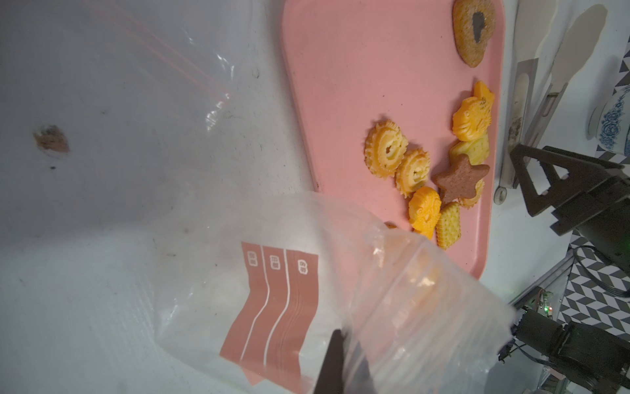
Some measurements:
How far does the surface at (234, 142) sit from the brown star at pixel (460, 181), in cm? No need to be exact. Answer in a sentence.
Going straight from the brown star at pixel (460, 181) to the surface at (234, 142) covers 22 centimetres.
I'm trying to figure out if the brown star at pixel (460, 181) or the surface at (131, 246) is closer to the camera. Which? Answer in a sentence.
Checking the brown star at pixel (460, 181) against the surface at (131, 246), the one with less depth is the surface at (131, 246).
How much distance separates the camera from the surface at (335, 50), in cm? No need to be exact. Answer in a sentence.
From the lens, the surface at (335, 50) is about 15 centimetres away.
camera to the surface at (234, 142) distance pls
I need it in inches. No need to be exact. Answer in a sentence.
The camera is separated from the surface at (234, 142) by 5 inches.
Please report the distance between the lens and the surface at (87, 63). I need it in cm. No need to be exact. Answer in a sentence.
The estimated depth of the surface at (87, 63) from the camera is 10 centimetres.
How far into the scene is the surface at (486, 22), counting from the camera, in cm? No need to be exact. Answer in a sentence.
The camera sees the surface at (486, 22) at a depth of 20 centimetres.
